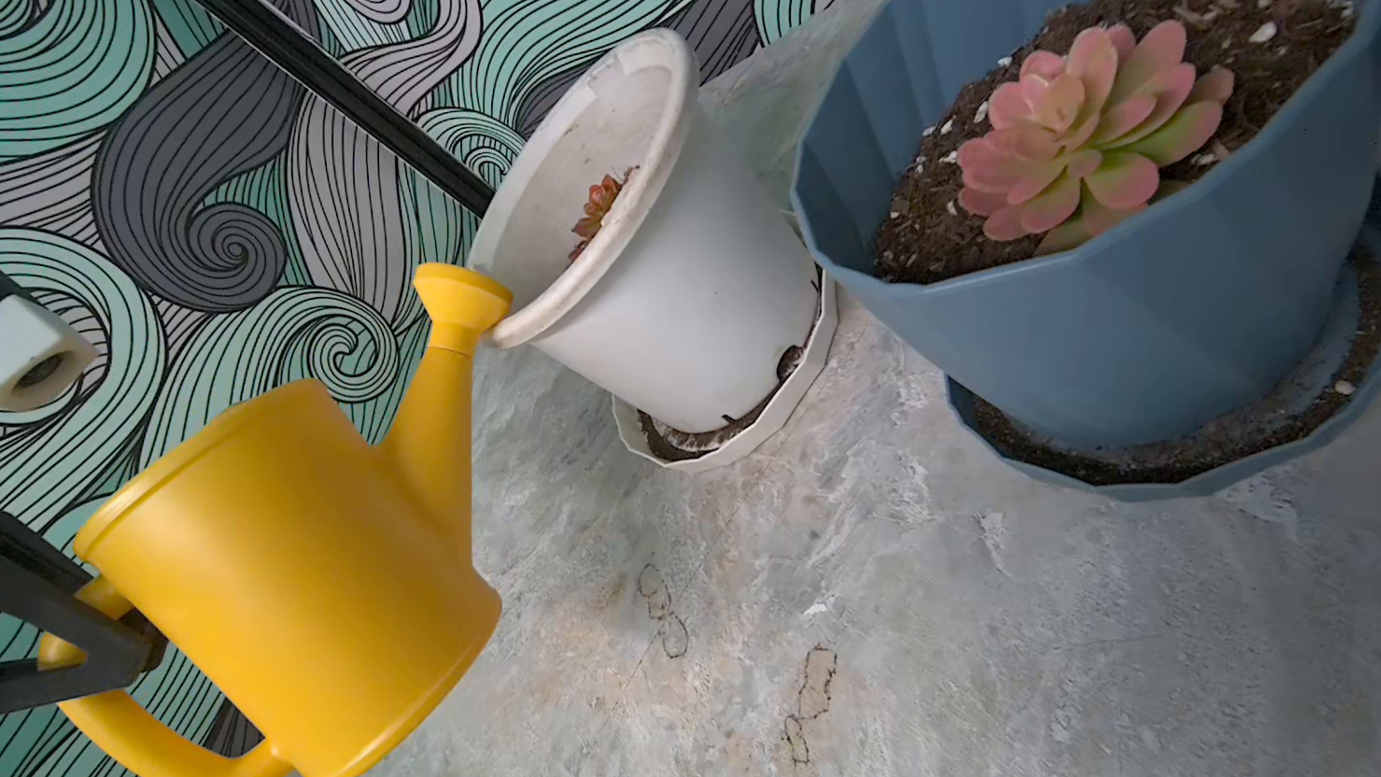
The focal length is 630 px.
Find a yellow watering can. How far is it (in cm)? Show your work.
Position in the image: (285, 541)
Opposite edges: (222, 414), (436, 704)
Size in pixels = sqrt((436 - 222)**2 + (704 - 414)**2) = 360 px
True size ~ 12.6 cm
Distance from the camera = focal length * true size / size in pixels = 630 * 12.6 / 360 = 22.1 cm
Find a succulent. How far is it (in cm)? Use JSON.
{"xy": [1106, 112], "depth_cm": 16.3}
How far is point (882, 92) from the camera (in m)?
0.216
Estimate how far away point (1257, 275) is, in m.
0.142
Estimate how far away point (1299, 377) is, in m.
0.189
